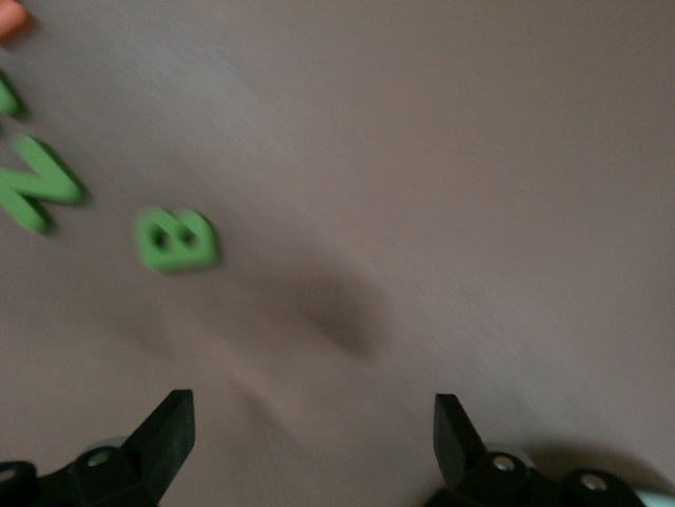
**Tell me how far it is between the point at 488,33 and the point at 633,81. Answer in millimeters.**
76 mm

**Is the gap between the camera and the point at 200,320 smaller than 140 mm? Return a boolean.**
false

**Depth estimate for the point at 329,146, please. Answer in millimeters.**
189 mm

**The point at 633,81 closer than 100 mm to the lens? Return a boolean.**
false

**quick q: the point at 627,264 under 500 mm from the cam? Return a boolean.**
true

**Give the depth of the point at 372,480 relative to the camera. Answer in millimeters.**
203 mm

